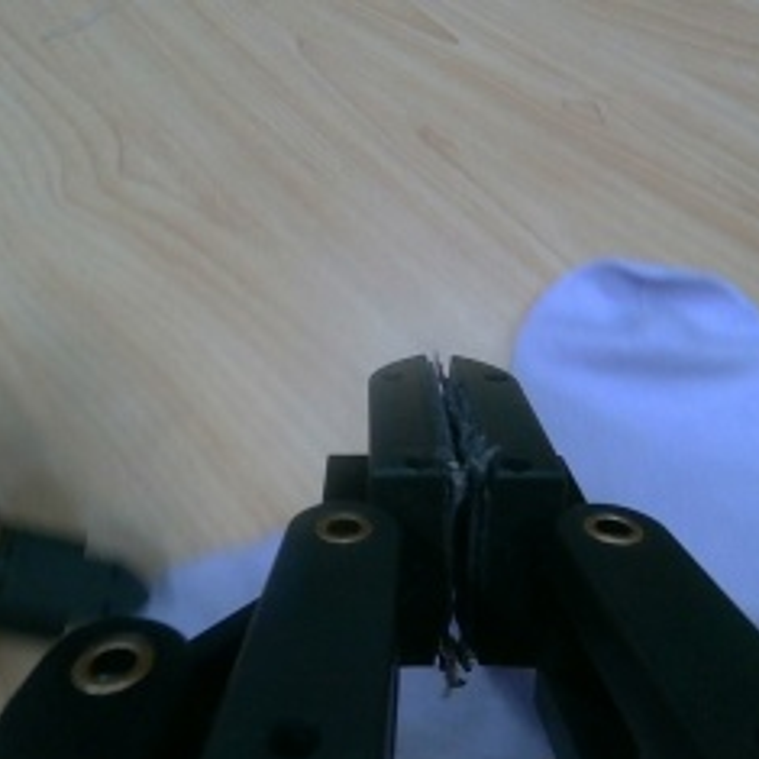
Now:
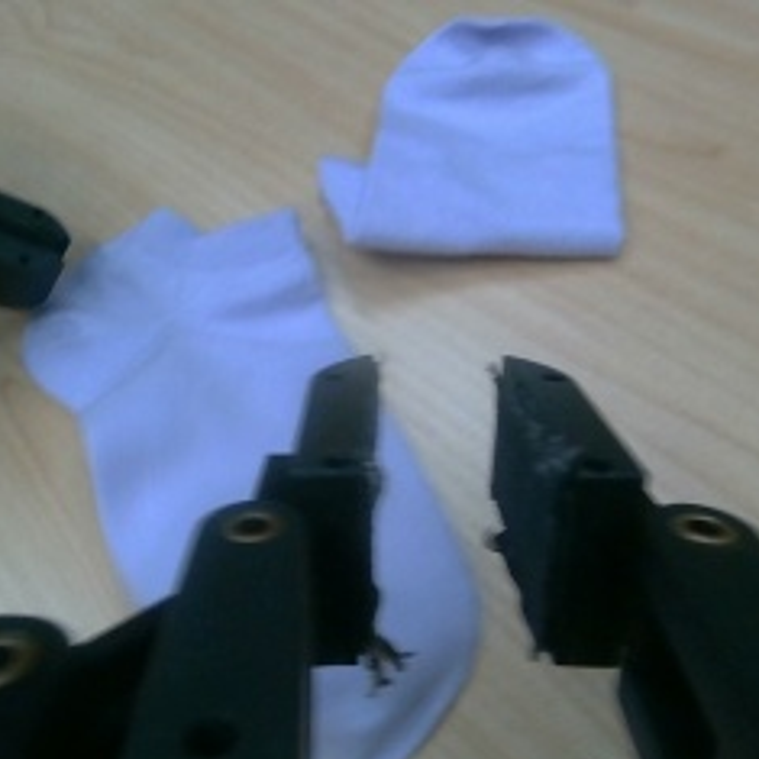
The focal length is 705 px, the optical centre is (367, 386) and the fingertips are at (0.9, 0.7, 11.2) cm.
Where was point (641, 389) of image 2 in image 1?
out of view
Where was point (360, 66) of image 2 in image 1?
[483, 285]
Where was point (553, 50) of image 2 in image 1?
[723, 311]
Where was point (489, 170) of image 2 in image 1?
[649, 465]
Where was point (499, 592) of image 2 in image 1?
out of view
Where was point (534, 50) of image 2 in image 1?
[699, 307]
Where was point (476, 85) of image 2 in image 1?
[627, 343]
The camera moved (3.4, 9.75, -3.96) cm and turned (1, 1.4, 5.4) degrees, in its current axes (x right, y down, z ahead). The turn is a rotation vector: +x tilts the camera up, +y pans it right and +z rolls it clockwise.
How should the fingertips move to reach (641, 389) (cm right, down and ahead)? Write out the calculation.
Same point in image 1: out of view, so can't triangulate
Depth ~ 19.7 cm
Right of the camera = (x - centre x) * depth / focal length = (641 - 367) * 19.7 / 705 = 7.7 cm
Down from the camera = (y - centre y) * depth / focal length = (389 - 386) * 19.7 / 705 = 0.1 cm
From the fingertips = (right, down, depth) - fingertips = (7.7, 0.1, 19.7) - (0.9, 0.7, 11.2) = (6.8, -0.6, 8.5) cm
If I closed now, would that point be between the fingertips? no
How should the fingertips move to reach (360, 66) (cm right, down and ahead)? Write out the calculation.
Same point in image 1: (483, 285)
Lens distortion: small
With the camera's turn undone = (483, 285) rotated by (-1, -1.4, -5.4) degrees = (456, 288)
Shift in y = 288 - 66 = 222 px
Pixels from centre = 288 - 386 = -98 px
Depth = (focal length * move down - pixels from centre * move ahead) / shift = (705 * 9.75 - (-98) * (-3.96)) / 222 = (6873.75 - 388.08) / 222 = 6485.67 / 222 = 29.2 cm
Right of the camera = (x - centre x) * depth / focal length = (360 - 367) * 29.2 / 705 = -0.3 cm
Down from the camera = (y - centre y) * depth / focal length = (66 - 386) * 29.2 / 705 = -13.3 cm
From the fingertips = (right, down, depth) - fingertips = (-0.3, -13.3, 29.2) - (0.9, 0.7, 11.2) = (-1.2, -14.0, 18.0) cm
If I closed now, would that point be between the fingertips? no
